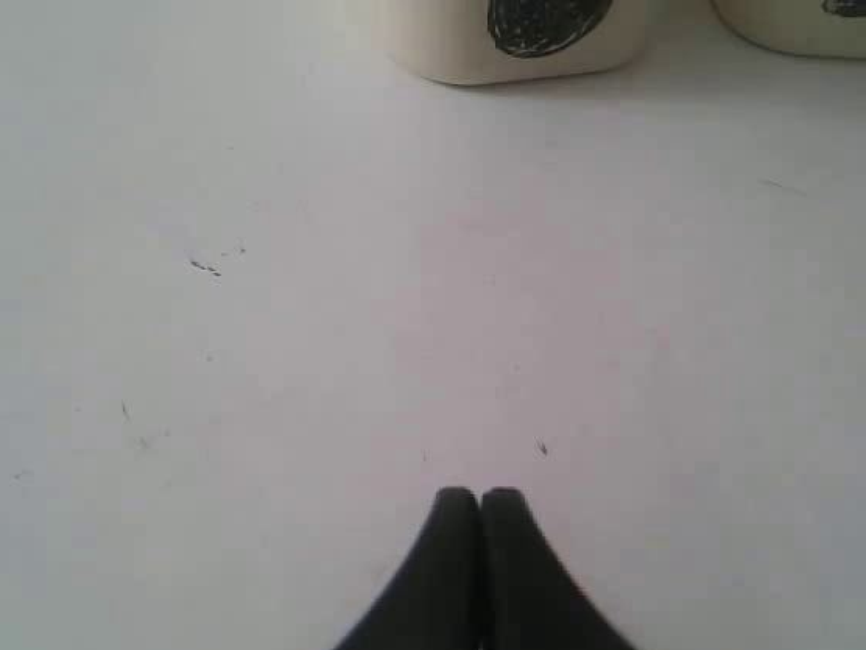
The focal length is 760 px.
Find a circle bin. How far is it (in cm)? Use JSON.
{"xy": [441, 38], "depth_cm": 37.4}
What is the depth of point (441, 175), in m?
0.35
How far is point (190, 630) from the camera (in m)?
0.20
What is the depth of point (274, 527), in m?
0.22
